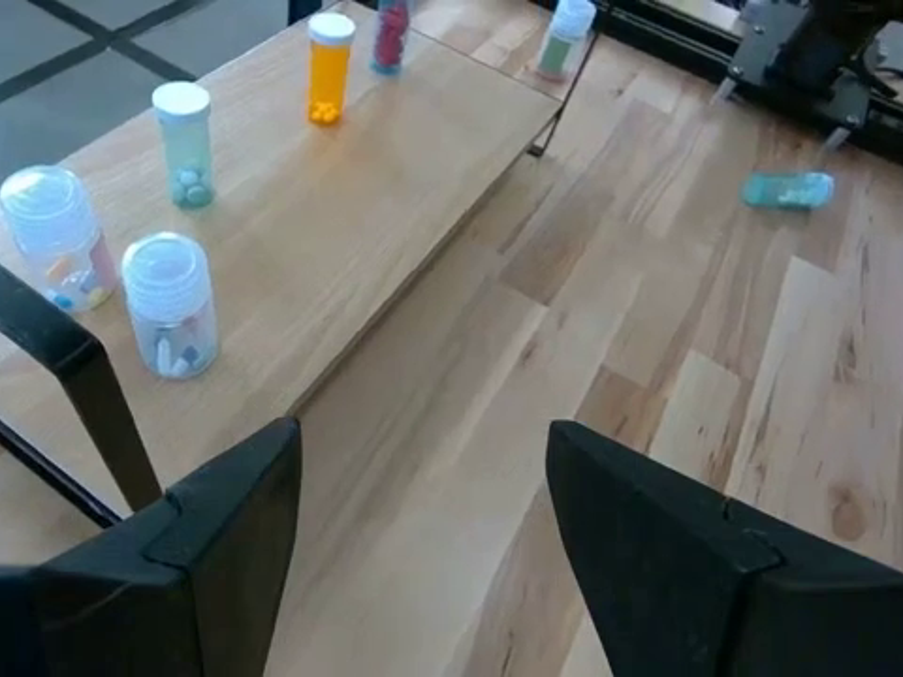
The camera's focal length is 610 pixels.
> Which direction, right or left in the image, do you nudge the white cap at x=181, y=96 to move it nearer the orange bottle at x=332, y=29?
Right.
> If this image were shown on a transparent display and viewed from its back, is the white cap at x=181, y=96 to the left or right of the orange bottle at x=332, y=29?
Right.
